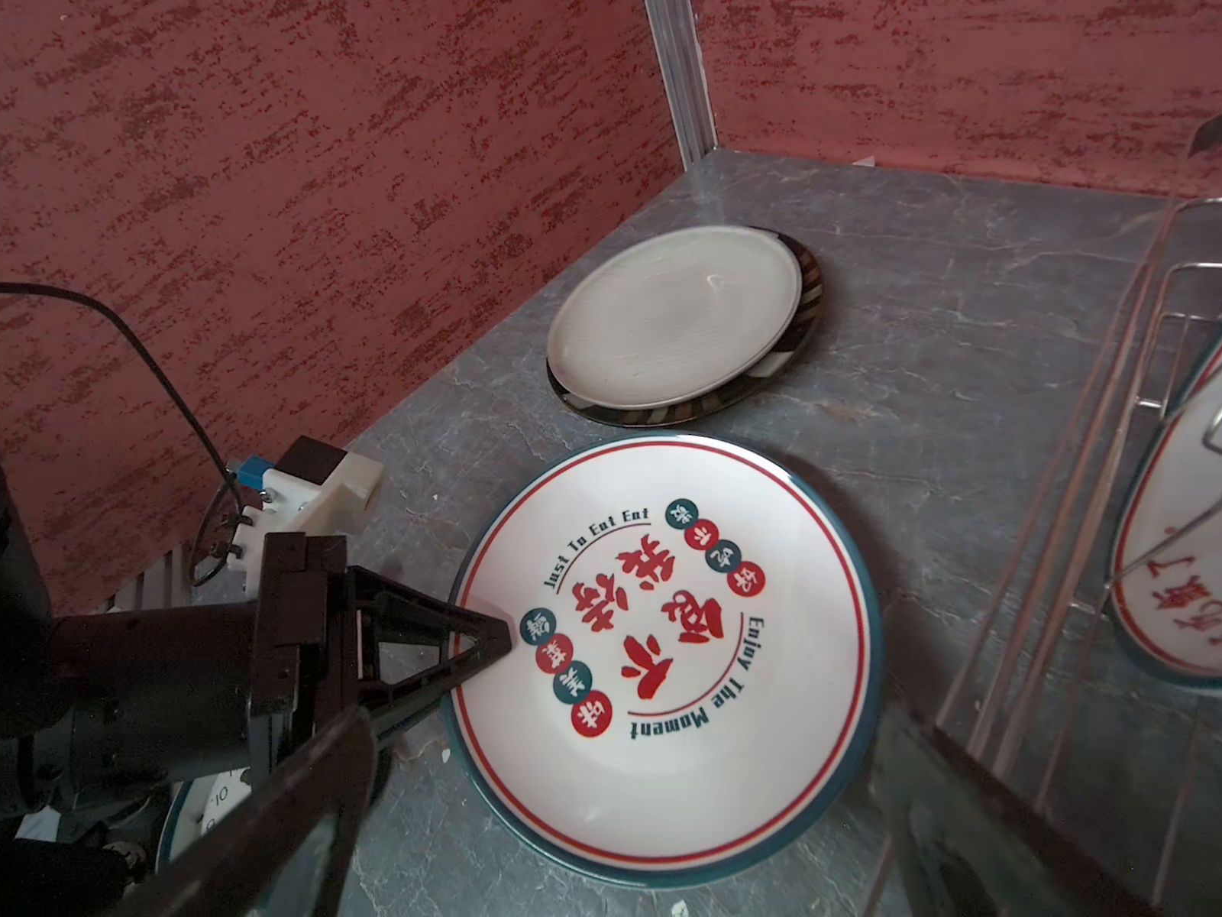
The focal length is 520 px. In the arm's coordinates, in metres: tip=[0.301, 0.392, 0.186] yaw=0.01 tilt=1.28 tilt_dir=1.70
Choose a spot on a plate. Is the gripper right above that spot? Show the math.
Plate: pixel (674, 316)
Going straight down, the gripper lands at: (752, 867)
Offset right in the picture ~ 0.001 m
Offset up in the picture ~ 0.339 m
Picture right, in the arm's axes = (cos(yaw), sin(yaw)) = (cos(0.01), sin(0.01)) = (1.000, 0.010)
Picture up, in the arm's axes = (-sin(yaw), cos(yaw)) = (-0.010, 1.000)
Move = offset right * picture right + offset up * picture up = 0.001 * (1.000, 0.010) + 0.339 * (-0.010, 1.000) = (-0.002, 0.339) m
Target = tip + move = (0.301, 0.392) + (-0.002, 0.339) = (0.299, 0.731) m
Distance to move = sqrt((-0.002)**2 + 0.339**2) = 0.339 m
Lined up (within 0.02 m)? 0.339 >= 0.02, so no
